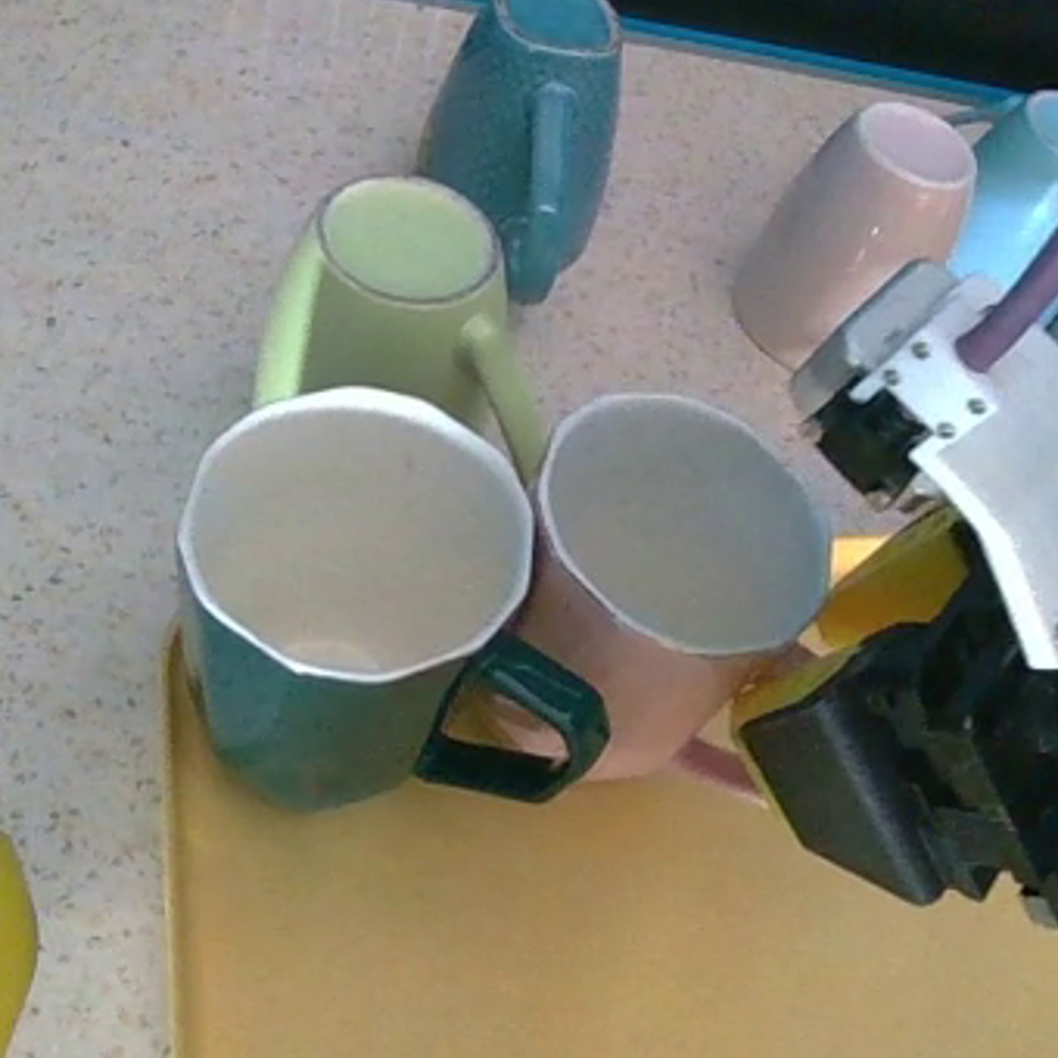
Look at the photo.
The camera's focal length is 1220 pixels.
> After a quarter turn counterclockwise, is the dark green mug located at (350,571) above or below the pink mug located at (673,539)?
below
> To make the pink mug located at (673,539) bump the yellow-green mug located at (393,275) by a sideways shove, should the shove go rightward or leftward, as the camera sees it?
leftward
